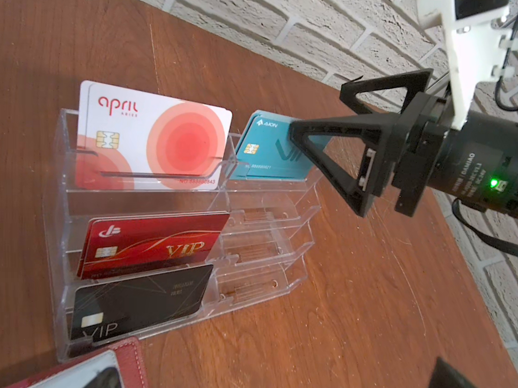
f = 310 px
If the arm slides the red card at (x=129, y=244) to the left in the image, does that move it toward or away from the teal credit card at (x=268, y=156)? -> away from
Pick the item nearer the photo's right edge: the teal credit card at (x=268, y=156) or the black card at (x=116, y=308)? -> the teal credit card
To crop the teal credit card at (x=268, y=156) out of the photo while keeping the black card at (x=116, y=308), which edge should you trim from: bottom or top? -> top
